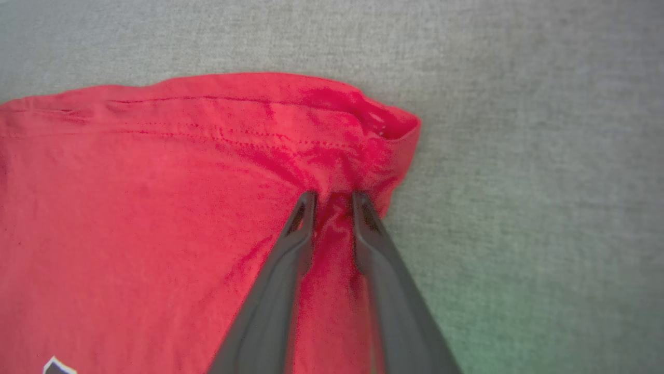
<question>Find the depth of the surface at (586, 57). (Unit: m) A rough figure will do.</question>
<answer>~0.08 m</answer>
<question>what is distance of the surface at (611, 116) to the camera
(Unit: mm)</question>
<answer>~75 mm</answer>
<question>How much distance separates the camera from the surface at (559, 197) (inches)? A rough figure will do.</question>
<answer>~3 in</answer>
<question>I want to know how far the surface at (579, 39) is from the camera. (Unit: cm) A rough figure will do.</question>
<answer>~8 cm</answer>
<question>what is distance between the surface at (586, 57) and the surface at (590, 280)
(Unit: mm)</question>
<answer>~72 mm</answer>
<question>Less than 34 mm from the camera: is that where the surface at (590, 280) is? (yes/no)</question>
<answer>no</answer>
